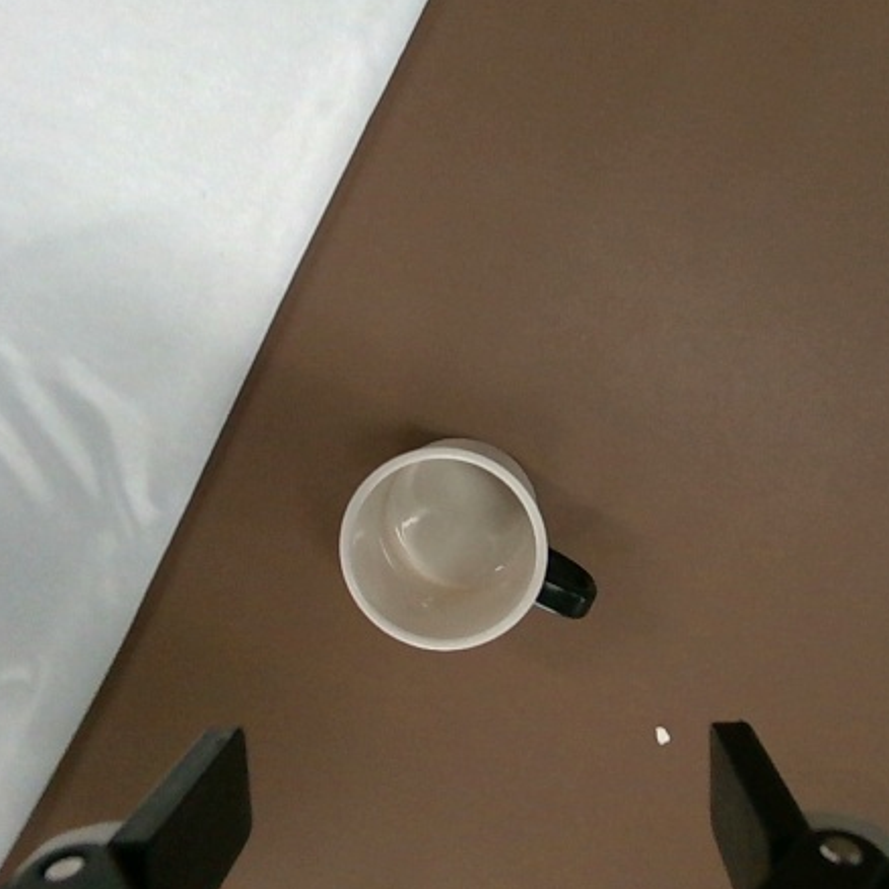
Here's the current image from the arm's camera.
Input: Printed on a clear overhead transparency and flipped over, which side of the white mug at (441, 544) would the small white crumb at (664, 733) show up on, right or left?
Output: Left.
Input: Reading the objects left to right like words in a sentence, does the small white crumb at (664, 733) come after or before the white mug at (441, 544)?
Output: After.
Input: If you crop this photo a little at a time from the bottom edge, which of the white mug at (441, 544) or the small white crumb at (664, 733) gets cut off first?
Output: The small white crumb.
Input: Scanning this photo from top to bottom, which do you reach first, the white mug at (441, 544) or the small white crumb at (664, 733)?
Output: The white mug.
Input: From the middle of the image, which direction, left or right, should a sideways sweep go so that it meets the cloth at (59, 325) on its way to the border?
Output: Left.
